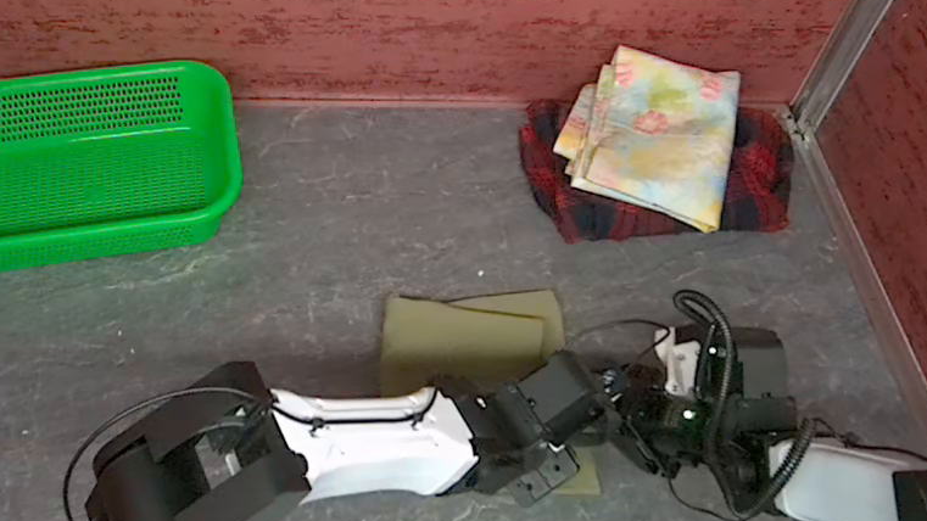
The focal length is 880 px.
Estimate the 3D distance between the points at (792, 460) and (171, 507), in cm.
42.0
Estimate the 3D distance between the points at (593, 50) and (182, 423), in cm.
86.0
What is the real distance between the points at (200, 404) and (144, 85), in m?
0.704
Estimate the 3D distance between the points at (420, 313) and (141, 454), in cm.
50.6
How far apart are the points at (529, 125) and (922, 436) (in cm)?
57.5
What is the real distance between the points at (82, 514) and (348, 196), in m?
0.489
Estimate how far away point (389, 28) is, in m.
1.170
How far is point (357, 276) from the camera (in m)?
1.061
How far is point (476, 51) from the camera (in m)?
1.201
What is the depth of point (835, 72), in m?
1.195
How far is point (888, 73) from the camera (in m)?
1.111
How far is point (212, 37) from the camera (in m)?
1.177
